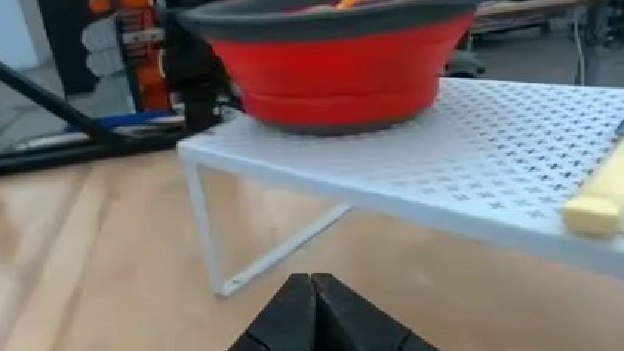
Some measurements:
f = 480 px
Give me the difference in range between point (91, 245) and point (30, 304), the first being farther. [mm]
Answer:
Approximately 88 mm.
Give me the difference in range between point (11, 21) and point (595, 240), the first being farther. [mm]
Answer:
Approximately 4469 mm.
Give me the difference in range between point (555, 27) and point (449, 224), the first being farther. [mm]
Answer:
Approximately 4968 mm.
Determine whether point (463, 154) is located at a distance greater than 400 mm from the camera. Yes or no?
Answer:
No
